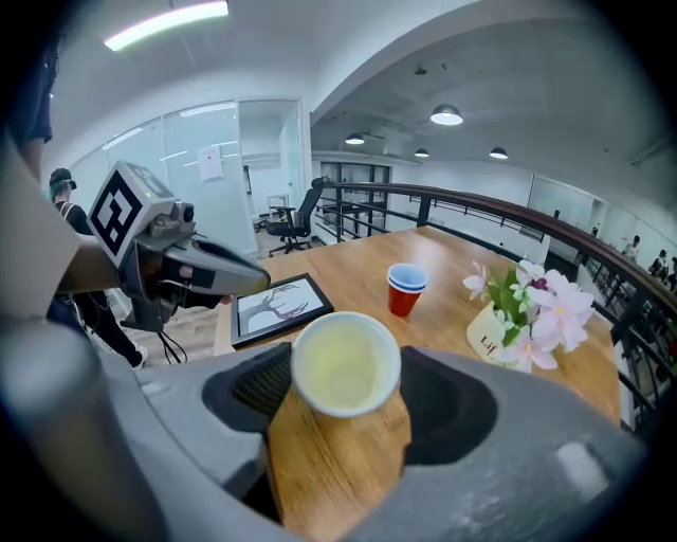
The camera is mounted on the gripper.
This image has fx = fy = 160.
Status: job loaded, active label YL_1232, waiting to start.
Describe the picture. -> A gripper holds a pale cup over a wooden table with a framed picture, stacked cups and a pot of pink flowers, in an office with a railing.
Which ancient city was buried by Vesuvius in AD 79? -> Pompeii
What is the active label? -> YL_1232
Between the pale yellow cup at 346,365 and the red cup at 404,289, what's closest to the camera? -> the pale yellow cup
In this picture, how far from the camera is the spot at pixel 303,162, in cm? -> 227.2 centimetres
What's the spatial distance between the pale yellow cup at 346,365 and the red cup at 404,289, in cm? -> 20.3 centimetres
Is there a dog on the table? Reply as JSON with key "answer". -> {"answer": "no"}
